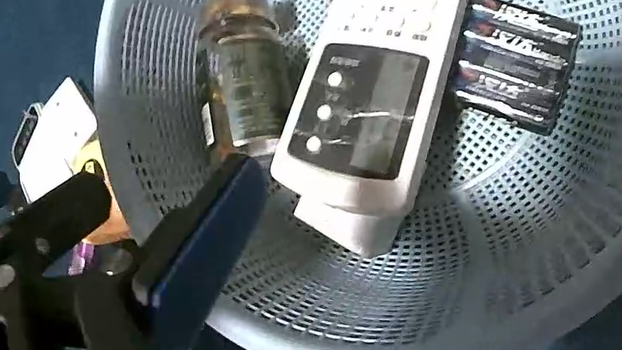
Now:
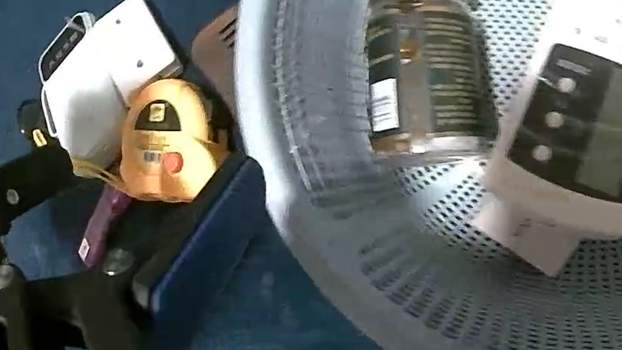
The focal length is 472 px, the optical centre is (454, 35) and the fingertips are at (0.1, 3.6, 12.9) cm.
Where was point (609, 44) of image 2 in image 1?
[375, 32]
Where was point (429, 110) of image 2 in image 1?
[234, 123]
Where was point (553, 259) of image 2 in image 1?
[360, 241]
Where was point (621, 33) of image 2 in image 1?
[387, 19]
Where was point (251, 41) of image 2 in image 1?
[103, 98]
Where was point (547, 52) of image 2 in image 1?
[321, 53]
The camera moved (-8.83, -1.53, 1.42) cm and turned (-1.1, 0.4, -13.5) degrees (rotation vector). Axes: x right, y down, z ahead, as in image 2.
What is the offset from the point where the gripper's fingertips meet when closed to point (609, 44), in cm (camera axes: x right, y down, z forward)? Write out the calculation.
Match in image 1: (375, 32)
Lens distortion: small
Corrected for the turn = (375, 32) rotated by (1.1, -0.4, 13.5) degrees = (376, 4)
Disparity in x = 376 - 609 = -233 px
Pixels from centre = 376 - 454 = -78 px
Depth = (focal length * move right - pixels from centre * move ahead) / disparity = (472 * (-8.83) - (-78) * 1.42) / (-233) = (-4167.76 - (-110.76)) / (-233) = -4057 / (-233) = 17.4 cm
Right of the camera ≈ 5.9 cm
Down from the camera ≈ 0.4 cm
From the fingertips = (right, down, depth) - fingertips = (5.9, 0.4, 17.4) - (0.1, 3.6, 12.9) = (5.8, -3.2, 4.5) cm
Between the fingers? no
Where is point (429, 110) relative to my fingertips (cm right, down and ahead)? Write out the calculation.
Match in image 1: (234, 123)
Lens distortion: too large to triangulate
Depth by eye ≈ 16.3 cm
Right of the camera = (x - centre x) * depth / focal length = (429 - 454) * 16.3 / 472 = -0.9 cm
Down from the camera = (y - centre y) * depth / focal length = (110 - 35) * 16.3 / 472 = 2.6 cm
From the fingertips = (right, down, depth) - fingertips = (-0.9, 2.6, 16.3) - (0.1, 3.6, 12.9) = (-1.0, -1.0, 3.4) cm
Between the fingers? no
